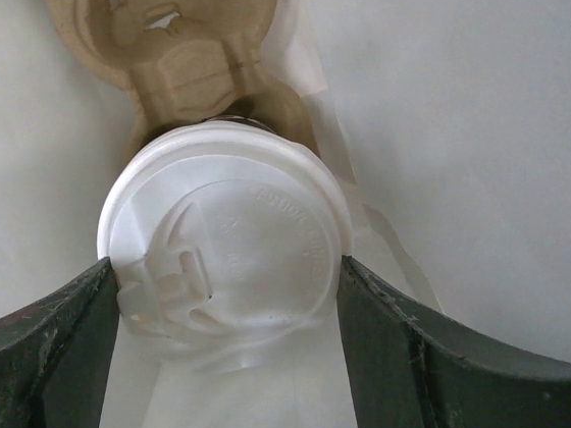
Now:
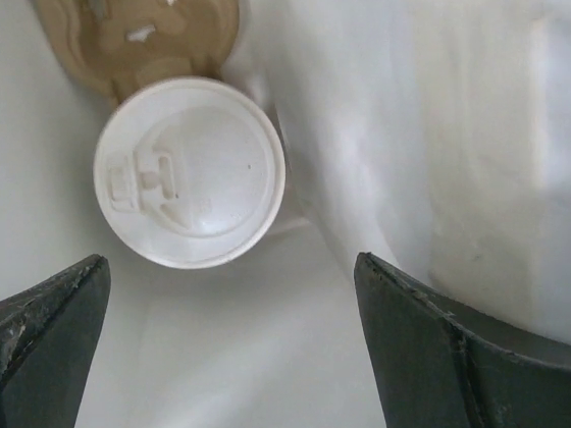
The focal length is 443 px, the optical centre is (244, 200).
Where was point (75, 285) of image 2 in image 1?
on the gripper
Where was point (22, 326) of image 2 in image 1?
on the gripper
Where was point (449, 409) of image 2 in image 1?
on the gripper
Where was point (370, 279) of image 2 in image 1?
on the gripper
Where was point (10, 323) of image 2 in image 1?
on the gripper
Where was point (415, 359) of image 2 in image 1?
on the gripper
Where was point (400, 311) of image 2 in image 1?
on the gripper
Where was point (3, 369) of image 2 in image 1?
on the gripper
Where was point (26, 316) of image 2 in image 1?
on the gripper
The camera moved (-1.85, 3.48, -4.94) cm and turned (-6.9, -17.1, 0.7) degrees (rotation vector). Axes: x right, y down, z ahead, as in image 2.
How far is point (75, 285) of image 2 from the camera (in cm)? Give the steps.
Match in image 1: it moves with the camera, so can't triangulate
Depth: about 11.6 cm
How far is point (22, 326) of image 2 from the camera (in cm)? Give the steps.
Match in image 1: it moves with the camera, so can't triangulate
Depth: about 8.8 cm
